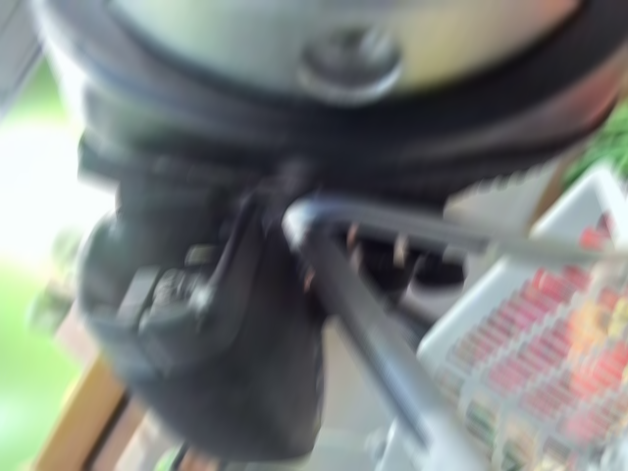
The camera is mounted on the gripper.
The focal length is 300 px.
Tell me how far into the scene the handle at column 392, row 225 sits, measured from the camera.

The depth of the handle at column 392, row 225 is 84 millimetres.

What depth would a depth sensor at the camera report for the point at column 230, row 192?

The camera sees the point at column 230, row 192 at a depth of 65 millimetres.

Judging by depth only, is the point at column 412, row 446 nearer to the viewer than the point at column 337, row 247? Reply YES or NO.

YES

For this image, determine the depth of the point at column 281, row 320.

In this image, the depth of the point at column 281, row 320 is roughly 72 millimetres.

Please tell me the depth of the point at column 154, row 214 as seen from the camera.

Measured from the camera, the point at column 154, row 214 is 61 millimetres away.

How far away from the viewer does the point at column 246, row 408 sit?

Relative to the camera, the point at column 246, row 408 sits at a depth of 63 millimetres.

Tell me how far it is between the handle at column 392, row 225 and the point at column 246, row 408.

Taking depth into account, the handle at column 392, row 225 and the point at column 246, row 408 are 58 millimetres apart.

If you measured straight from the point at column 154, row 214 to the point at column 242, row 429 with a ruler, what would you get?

The straight-line distance between the point at column 154, row 214 and the point at column 242, row 429 is 50 millimetres.

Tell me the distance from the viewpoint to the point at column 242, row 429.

Along the camera's viewing axis, the point at column 242, row 429 is 66 millimetres out.

